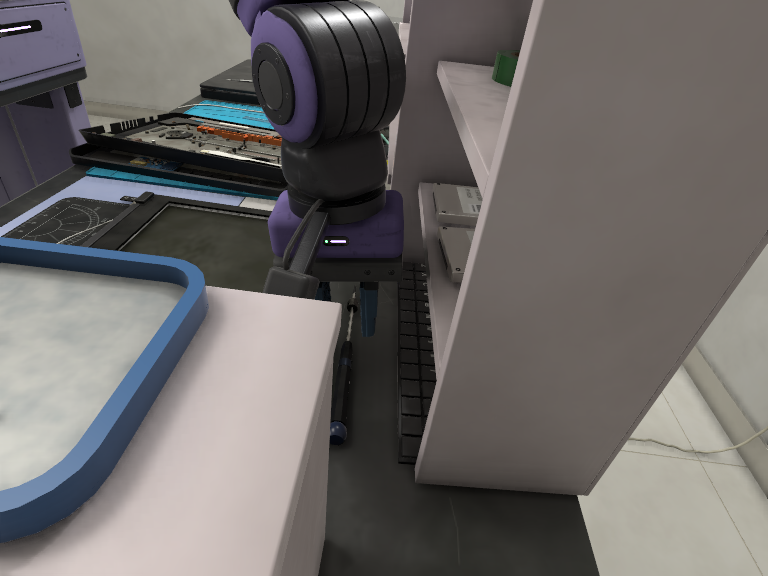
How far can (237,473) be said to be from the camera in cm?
10.9

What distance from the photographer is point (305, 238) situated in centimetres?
27.3

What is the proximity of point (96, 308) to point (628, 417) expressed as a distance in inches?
10.83

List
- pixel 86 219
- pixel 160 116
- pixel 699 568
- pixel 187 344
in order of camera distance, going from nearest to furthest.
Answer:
pixel 187 344 → pixel 86 219 → pixel 160 116 → pixel 699 568

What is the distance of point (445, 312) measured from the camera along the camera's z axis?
0.982 feet

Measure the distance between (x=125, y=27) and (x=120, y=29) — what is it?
37 mm

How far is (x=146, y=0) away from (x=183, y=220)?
2.839 m

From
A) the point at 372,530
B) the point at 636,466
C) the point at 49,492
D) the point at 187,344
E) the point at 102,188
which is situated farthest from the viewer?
the point at 636,466

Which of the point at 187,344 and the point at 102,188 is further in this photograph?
the point at 102,188

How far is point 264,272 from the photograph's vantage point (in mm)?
478

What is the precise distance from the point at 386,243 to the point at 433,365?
13.8 cm

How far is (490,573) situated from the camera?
0.268 m

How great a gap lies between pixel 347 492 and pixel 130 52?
333.0 cm

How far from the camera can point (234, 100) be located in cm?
99.6

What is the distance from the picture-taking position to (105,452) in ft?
0.336

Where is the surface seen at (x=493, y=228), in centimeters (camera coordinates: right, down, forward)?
(4.7, -2.5, 19.0)

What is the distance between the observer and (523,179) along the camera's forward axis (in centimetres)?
17.6

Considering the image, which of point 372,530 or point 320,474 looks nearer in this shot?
point 320,474

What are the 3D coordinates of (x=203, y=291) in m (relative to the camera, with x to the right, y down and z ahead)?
(-0.061, 0.001, 0.149)

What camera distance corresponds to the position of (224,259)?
488mm

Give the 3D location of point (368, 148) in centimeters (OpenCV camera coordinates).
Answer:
(-1.0, -9.3, 29.4)

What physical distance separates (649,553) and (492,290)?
1170 millimetres

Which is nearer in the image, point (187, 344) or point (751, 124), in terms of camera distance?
point (187, 344)
